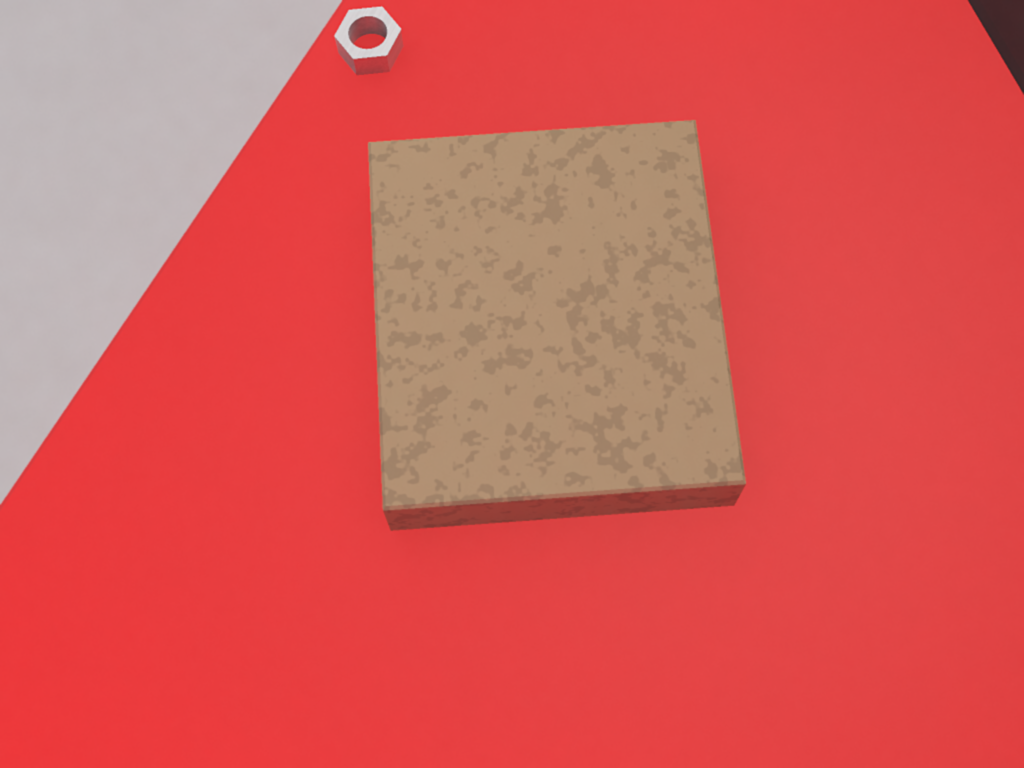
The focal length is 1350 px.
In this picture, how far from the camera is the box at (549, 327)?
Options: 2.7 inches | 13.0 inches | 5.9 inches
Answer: 13.0 inches
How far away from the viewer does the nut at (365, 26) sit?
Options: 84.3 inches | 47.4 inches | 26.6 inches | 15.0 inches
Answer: 15.0 inches
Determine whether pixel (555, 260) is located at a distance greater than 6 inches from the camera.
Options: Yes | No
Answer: Yes
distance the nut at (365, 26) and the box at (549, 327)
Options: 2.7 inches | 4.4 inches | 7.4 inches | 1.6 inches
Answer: 4.4 inches
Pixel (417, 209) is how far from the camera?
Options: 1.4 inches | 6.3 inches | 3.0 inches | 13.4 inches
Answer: 13.4 inches
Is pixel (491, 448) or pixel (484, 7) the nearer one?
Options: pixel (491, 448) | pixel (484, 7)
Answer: pixel (491, 448)
